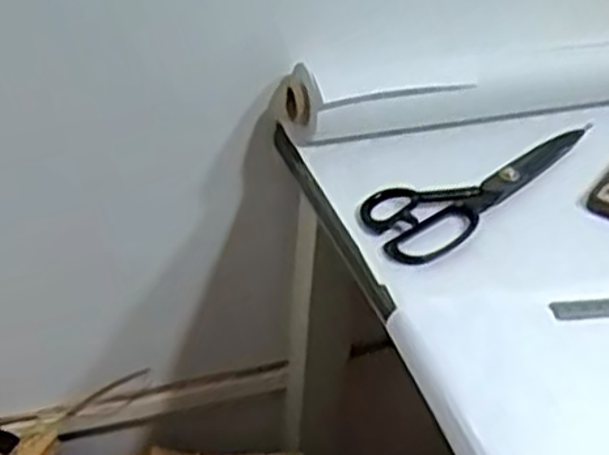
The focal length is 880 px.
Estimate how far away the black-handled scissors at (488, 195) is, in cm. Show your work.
Edge pixels: (360, 206), (585, 134)
Actual size across the line of sight ≈ 19.3 cm
Size in the image = √((585 − 360)² + (206 − 134)²) = 236 px
Depth = focal length × actual size ÷ size in the image = 880 × 19.3 ÷ 236 = 72.0 cm
